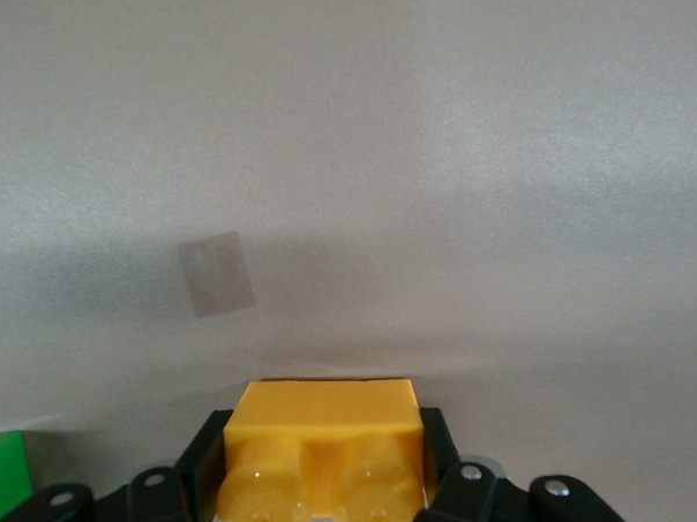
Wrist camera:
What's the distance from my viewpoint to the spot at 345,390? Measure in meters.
0.171 meters
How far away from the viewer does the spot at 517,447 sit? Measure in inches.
7.1 inches
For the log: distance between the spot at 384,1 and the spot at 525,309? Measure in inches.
5.1 inches
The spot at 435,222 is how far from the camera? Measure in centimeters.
17.3 centimeters
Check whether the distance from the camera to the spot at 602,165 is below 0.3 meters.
yes
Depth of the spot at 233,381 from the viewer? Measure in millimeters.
179 millimeters
